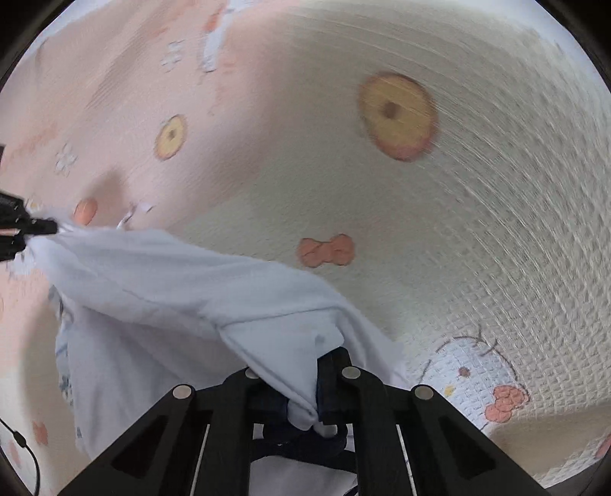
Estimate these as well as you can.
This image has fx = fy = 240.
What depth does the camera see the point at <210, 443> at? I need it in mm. 43 millimeters
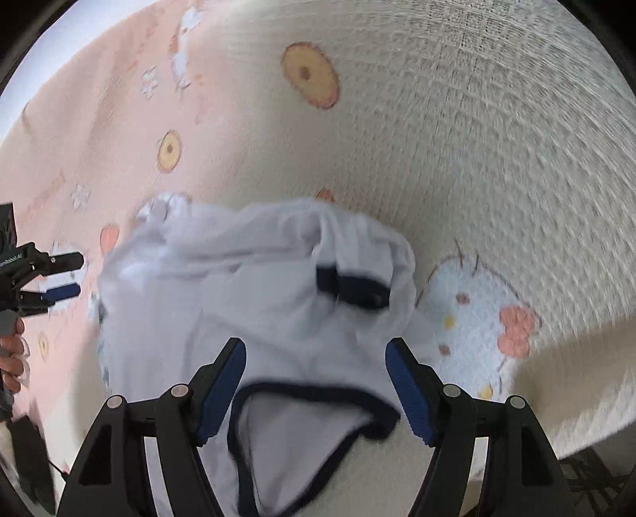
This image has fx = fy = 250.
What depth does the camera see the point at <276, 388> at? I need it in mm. 162 millimeters
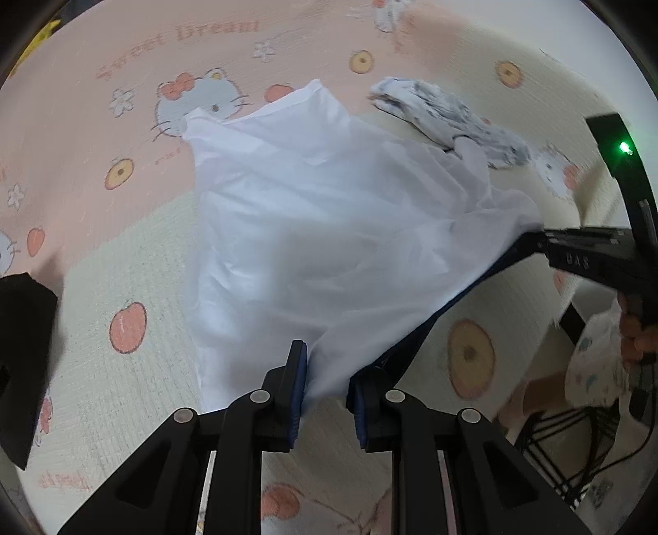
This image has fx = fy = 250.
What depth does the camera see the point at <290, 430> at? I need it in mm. 68 millimeters
